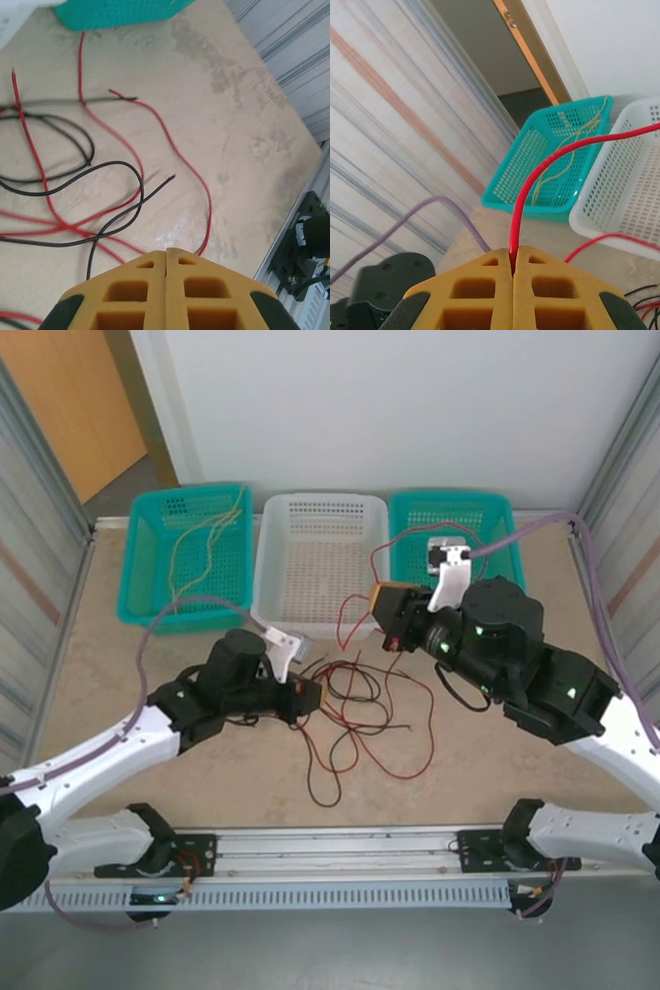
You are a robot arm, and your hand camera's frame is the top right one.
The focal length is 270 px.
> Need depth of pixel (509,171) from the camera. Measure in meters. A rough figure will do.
0.73m
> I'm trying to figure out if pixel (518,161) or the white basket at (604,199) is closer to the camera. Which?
the white basket at (604,199)
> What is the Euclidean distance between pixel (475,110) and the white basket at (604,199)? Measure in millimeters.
546mm
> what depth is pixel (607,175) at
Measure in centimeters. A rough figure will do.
53cm
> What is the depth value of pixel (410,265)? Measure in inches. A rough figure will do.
10in
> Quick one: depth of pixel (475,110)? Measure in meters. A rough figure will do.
0.92m
